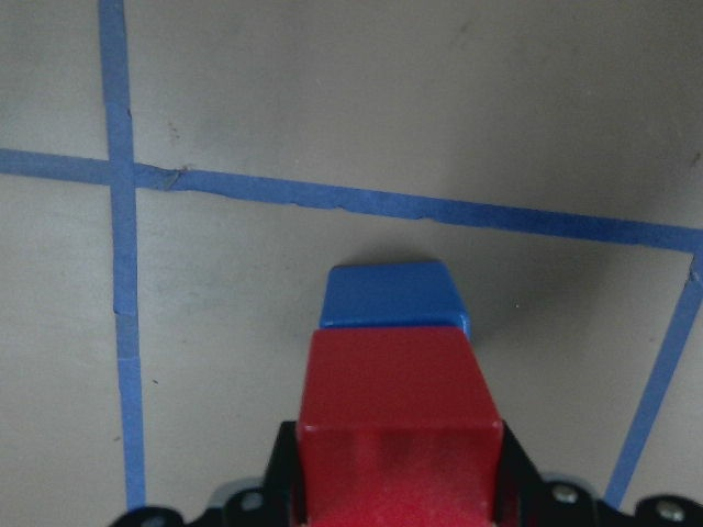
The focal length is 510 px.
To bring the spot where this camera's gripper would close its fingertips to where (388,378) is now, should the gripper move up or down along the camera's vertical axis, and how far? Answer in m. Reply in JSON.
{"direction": "up", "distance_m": 0.026}

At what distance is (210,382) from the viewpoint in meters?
0.233

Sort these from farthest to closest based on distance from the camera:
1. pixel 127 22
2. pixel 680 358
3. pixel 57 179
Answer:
1. pixel 680 358
2. pixel 57 179
3. pixel 127 22

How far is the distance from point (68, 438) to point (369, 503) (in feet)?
0.612

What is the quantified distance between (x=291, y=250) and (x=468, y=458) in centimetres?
11.3

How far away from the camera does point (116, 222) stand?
0.207m

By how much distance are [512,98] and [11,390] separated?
0.833ft

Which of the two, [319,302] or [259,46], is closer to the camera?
[259,46]

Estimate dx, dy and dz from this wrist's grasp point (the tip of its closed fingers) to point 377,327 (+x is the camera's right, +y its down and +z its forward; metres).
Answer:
(-0.004, -0.037, 0.006)

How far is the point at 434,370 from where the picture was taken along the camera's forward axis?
141 millimetres

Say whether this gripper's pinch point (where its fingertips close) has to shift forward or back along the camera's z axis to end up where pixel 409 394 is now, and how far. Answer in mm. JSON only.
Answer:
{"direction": "back", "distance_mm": 28}

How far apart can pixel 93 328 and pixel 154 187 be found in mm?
73

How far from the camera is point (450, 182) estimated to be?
198 mm

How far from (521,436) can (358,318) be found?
0.123 metres

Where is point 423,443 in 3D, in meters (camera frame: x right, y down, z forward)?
(0.017, 0.044, 0.124)

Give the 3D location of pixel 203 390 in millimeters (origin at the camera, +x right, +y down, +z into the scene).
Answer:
(-69, 58, 235)

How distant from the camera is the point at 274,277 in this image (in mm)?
214

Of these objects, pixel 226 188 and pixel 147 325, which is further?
pixel 147 325

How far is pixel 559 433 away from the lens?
0.782 feet

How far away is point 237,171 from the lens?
0.652 feet

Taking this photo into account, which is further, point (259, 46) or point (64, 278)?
point (64, 278)

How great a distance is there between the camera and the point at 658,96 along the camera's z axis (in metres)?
0.185

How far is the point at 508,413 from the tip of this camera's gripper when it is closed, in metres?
0.096

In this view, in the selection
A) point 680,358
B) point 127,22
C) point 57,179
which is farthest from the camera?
point 680,358

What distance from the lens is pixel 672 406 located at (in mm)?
232

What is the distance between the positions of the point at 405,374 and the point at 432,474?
26 millimetres

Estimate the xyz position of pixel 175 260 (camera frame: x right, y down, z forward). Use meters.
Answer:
(-0.074, -0.001, 0.212)
